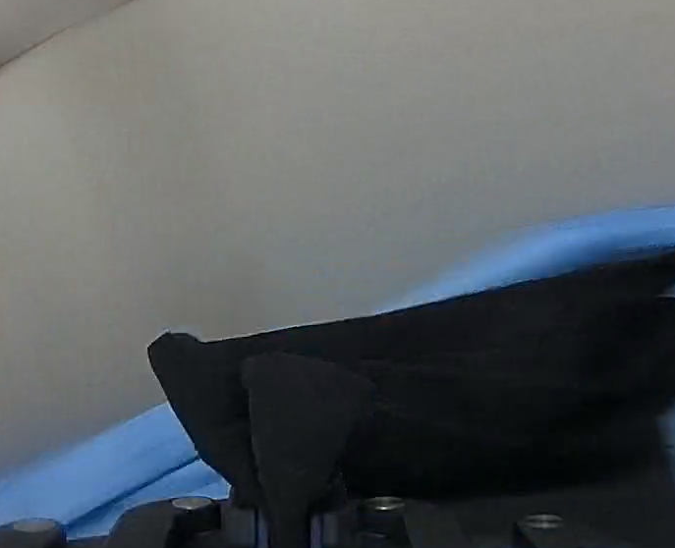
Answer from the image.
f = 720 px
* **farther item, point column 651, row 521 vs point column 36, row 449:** Point column 36, row 449
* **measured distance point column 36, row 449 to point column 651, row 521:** 0.337 m
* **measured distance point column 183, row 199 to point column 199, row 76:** 0.070 m
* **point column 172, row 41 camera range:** 0.396 m
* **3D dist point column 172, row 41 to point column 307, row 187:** 0.114 m
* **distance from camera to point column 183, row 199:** 0.403 m
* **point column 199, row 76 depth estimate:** 0.393 m
